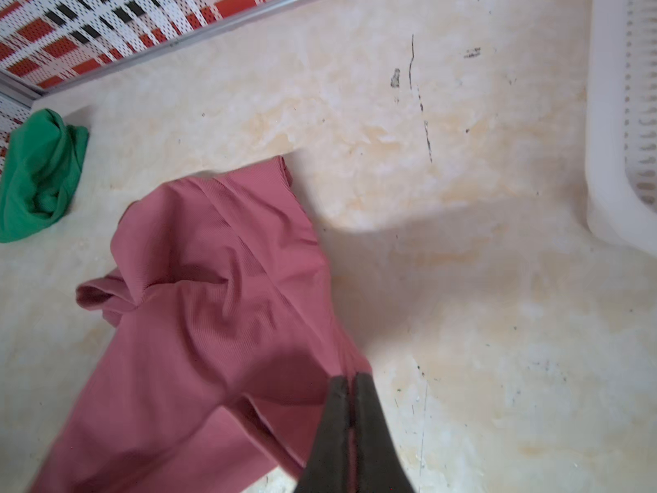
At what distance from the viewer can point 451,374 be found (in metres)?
0.202

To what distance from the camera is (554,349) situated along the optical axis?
0.180 meters

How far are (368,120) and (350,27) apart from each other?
0.425 feet

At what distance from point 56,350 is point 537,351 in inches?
21.08

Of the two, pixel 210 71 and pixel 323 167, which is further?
pixel 210 71

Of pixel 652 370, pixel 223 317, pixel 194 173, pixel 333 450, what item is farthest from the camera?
pixel 194 173

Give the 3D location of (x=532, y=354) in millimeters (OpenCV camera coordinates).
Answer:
(145, 71, 184)

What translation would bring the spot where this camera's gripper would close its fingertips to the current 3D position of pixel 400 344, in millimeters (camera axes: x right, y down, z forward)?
(52, 26, 126)

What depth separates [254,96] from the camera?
14.15 inches

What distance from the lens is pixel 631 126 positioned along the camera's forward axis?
0.183 meters

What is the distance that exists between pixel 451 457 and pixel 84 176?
0.591 m

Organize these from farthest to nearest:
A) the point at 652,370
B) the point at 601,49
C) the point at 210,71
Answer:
the point at 210,71 > the point at 652,370 > the point at 601,49

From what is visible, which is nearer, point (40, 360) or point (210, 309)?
point (210, 309)

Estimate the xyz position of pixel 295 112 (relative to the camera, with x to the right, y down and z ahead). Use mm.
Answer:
(-37, -147, 325)

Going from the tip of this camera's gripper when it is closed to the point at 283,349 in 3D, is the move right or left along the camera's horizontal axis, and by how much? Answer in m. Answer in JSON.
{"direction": "left", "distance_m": 0.044}

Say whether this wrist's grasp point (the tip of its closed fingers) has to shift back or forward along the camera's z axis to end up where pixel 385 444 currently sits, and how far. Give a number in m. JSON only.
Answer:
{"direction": "back", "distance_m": 0.030}

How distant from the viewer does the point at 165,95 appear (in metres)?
0.435

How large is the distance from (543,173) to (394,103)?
0.489 ft

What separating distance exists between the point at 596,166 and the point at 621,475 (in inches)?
7.03

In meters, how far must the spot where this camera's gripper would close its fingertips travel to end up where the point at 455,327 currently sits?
0.146

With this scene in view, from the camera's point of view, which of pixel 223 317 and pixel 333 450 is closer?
pixel 333 450

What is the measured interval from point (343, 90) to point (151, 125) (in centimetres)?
30.5

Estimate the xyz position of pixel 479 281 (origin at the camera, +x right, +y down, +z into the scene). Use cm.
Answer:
(12.0, 2.6, 20.8)

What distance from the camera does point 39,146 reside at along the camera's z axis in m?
0.440

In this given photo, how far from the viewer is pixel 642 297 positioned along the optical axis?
167 millimetres

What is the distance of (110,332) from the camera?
0.355 metres

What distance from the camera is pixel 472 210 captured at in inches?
8.75
